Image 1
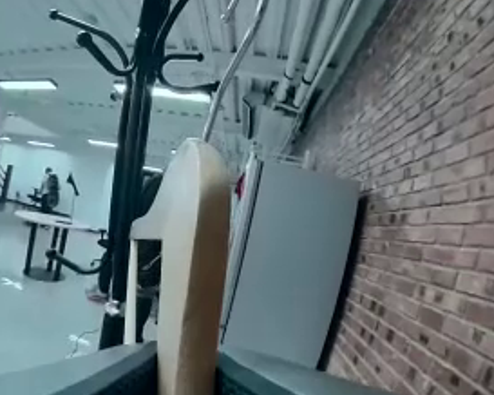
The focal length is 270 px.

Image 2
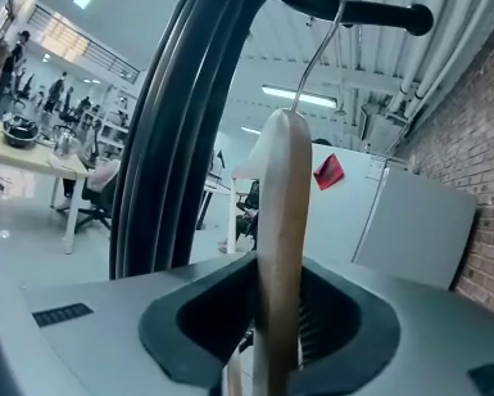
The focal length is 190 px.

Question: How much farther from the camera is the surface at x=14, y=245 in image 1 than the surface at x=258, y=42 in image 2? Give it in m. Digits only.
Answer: 0.80

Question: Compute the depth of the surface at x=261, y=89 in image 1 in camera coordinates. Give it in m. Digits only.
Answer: 3.39

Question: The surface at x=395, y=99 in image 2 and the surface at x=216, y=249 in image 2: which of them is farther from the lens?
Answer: surface at x=216, y=249 in image 2

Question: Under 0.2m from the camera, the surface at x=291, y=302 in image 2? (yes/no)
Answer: yes

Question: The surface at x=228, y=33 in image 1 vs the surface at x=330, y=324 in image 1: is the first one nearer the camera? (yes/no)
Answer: no

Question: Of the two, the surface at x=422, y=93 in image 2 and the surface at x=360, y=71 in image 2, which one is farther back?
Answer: surface at x=360, y=71 in image 2

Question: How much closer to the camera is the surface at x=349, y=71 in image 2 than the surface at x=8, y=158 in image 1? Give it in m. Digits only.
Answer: 1.18

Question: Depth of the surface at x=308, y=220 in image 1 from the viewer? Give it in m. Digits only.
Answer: 1.30

